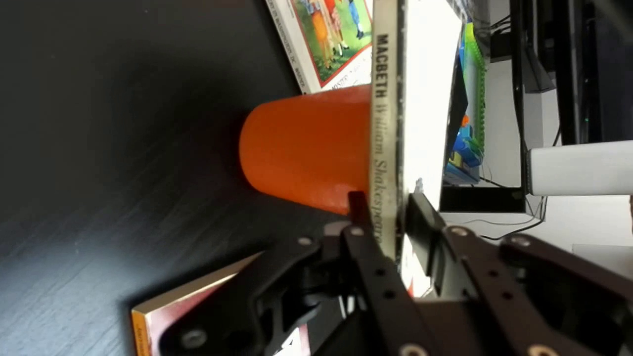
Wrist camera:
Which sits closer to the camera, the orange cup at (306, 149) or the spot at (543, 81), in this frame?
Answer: The orange cup at (306, 149).
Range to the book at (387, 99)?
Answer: Around 0.131 metres.
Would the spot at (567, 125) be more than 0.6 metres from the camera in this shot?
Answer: Yes.
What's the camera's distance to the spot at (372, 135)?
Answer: Around 0.137 metres.
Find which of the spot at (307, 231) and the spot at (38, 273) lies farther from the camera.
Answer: The spot at (307, 231).
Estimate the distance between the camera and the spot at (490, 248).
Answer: Around 0.116 metres.
